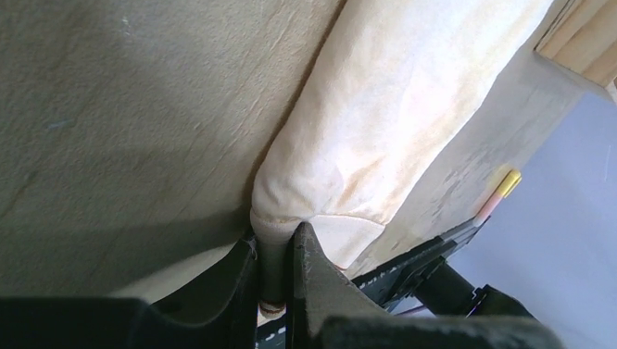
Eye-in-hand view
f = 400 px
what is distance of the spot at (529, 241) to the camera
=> 725 mm
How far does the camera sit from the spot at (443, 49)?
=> 126 mm
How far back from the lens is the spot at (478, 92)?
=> 151 mm
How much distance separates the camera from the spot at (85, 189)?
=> 87 mm
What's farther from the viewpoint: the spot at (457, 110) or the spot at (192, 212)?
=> the spot at (457, 110)
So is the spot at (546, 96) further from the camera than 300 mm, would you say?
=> yes
